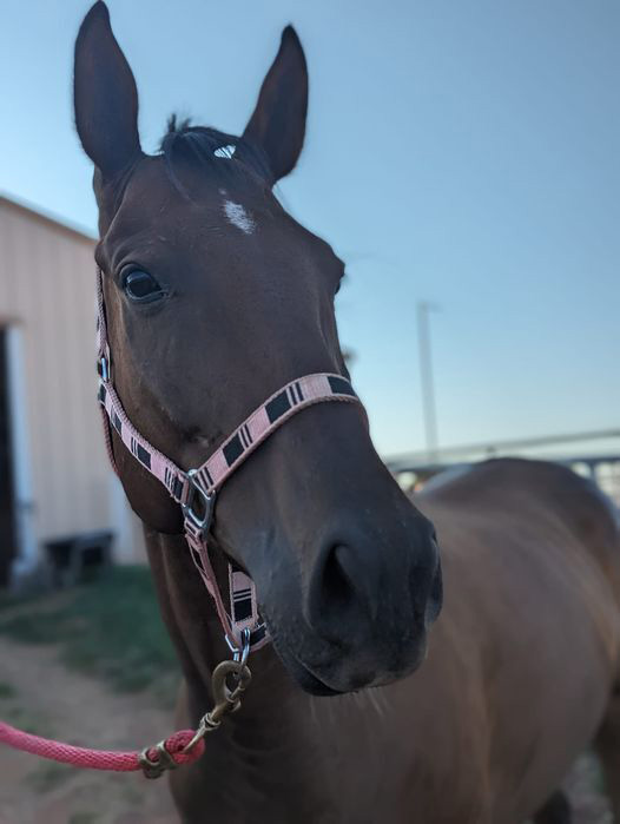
The length of the metal halter ring at 205,502 is what? No need to be exact.
roughly 62 millimeters
Give me the range from the camera to the metal halter ring at 205,502. No need to be exact.
roughly 1012 millimeters
